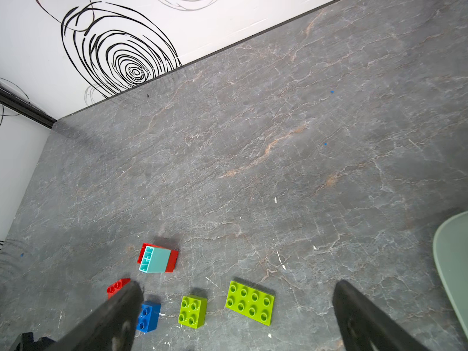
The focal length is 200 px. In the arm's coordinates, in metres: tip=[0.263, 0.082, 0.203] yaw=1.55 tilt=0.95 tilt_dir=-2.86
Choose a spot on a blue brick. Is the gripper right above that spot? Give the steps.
Blue brick: pixel (147, 321)
Where the gripper would land: (296, 277)
Offset right in the image ≈ -0.219 m
Offset up in the image ≈ -0.059 m
Image right, in the arm's axes = (cos(yaw), sin(yaw)) = (cos(1.55), sin(1.55)) = (0.021, 1.000)
Image up, in the arm's axes = (-sin(yaw), cos(yaw)) = (-1.000, 0.021)
Move = offset right × image right + offset up × image up = -0.219 × (0.021, 1.000) + (-0.059) × (-1.000, 0.021) = (0.054, -0.220) m
New position = tip + move = (0.263, 0.082) + (0.054, -0.220) = (0.317, -0.138) m
Length of the move = √(0.054² + (-0.220)²) = 0.227 m
Lined up (within 0.02 m)? 0.227 ≥ 0.02, so no
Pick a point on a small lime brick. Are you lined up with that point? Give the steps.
Small lime brick: pixel (194, 304)
Where the gripper would land: (296, 277)
Offset right in the image ≈ -0.137 m
Offset up in the image ≈ -0.033 m
Image right, in the arm's axes = (cos(yaw), sin(yaw)) = (cos(1.55), sin(1.55)) = (0.021, 1.000)
Image up, in the arm's axes = (-sin(yaw), cos(yaw)) = (-1.000, 0.021)
Move = offset right × image right + offset up × image up = -0.137 × (0.021, 1.000) + (-0.033) × (-1.000, 0.021) = (0.030, -0.138) m
New position = tip + move = (0.263, 0.082) + (0.030, -0.138) = (0.293, -0.056) m
Length of the move = √(0.030² + (-0.138)²) = 0.141 m
Lined up (within 0.02 m)? 0.141 ≥ 0.02, so no
